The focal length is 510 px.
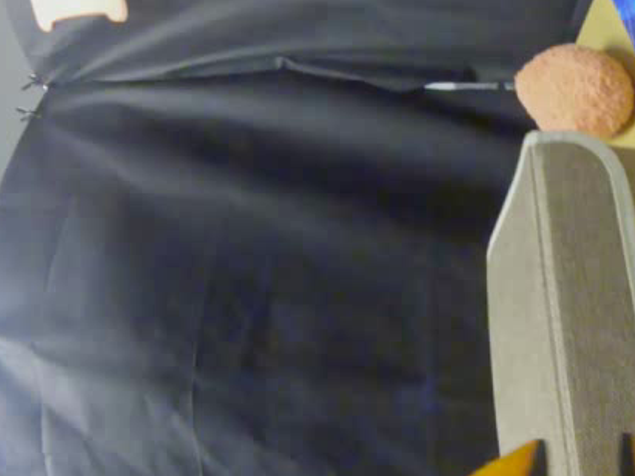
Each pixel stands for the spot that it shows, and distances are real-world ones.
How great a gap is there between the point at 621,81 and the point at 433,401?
54.1 cm

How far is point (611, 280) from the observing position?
21.6 centimetres

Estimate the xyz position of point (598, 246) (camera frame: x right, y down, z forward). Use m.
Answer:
(0.140, 0.005, 0.226)

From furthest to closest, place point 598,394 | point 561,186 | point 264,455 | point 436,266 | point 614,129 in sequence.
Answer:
point 436,266 → point 264,455 → point 614,129 → point 561,186 → point 598,394

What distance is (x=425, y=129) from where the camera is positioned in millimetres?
878

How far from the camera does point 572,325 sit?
211mm

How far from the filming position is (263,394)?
725 mm

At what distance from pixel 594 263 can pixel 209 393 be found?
25.83 inches

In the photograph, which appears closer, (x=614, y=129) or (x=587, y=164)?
(x=587, y=164)

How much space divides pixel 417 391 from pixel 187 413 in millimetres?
365

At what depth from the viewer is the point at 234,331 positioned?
784 millimetres

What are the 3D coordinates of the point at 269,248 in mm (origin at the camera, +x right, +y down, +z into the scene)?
(-81, 18, 846)

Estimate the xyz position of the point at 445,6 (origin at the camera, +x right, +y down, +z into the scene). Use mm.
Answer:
(178, -459, 789)

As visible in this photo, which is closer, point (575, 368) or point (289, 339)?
point (575, 368)

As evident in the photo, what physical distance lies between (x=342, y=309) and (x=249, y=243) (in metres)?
0.207

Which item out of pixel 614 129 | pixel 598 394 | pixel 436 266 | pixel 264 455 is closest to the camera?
pixel 598 394

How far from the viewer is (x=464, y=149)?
0.863 m

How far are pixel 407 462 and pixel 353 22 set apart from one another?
0.819 meters

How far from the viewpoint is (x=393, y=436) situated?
25.99 inches

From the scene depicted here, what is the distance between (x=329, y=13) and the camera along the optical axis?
0.850 m

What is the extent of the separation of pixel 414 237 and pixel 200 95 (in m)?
0.553

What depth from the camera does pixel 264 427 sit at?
699 millimetres

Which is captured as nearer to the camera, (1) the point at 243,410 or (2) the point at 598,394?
(2) the point at 598,394
